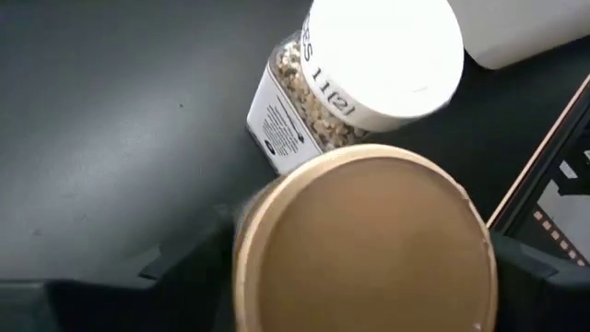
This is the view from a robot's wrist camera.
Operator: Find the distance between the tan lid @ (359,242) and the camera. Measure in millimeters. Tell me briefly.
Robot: The estimated depth of the tan lid @ (359,242) from the camera is 66 mm.
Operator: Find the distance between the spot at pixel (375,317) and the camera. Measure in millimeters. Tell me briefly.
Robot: The estimated depth of the spot at pixel (375,317) from the camera is 65 mm.
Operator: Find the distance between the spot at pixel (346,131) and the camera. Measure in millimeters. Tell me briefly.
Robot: The estimated depth of the spot at pixel (346,131) from the camera is 89 mm.
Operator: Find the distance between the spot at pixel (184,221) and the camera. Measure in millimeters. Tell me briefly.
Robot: The estimated depth of the spot at pixel (184,221) from the camera is 155 mm.
